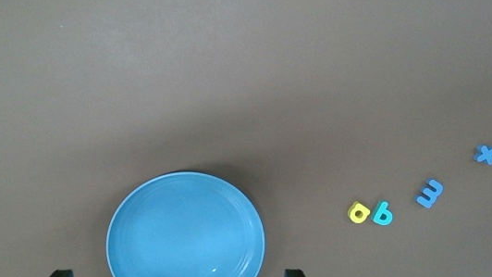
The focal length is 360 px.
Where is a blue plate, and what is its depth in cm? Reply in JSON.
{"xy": [186, 242], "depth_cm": 46.7}
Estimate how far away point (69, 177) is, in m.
0.445
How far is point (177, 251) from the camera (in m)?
0.468
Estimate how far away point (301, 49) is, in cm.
43.5
